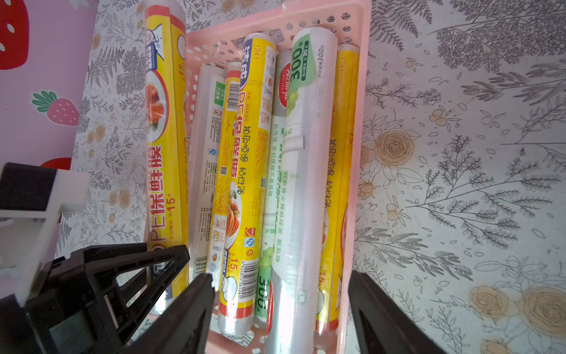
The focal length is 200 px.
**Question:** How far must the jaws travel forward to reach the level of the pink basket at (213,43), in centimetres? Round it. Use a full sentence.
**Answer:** Depth-wise, along the approach, the pink basket at (213,43) lies in front of the fingers by 25 centimetres.

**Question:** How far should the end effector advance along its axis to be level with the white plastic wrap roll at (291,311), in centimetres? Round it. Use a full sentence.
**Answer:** Depth-wise, along the approach, the white plastic wrap roll at (291,311) lies in front of the fingers by 5 centimetres.

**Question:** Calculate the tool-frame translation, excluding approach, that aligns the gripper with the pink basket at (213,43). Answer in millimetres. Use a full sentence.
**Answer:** The sideways and vertical offset from the gripper's axis to the pink basket at (213,43) is 91 millimetres left and 115 millimetres up.

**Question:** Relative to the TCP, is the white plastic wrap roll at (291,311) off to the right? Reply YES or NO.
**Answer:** YES

